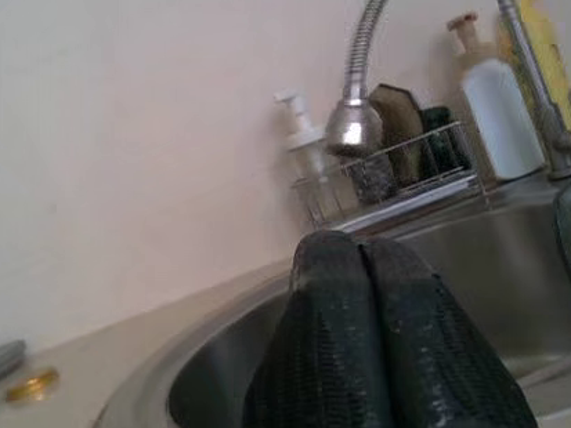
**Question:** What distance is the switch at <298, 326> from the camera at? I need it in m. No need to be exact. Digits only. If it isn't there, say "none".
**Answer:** none

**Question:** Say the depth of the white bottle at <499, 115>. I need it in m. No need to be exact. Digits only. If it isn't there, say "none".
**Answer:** 0.57

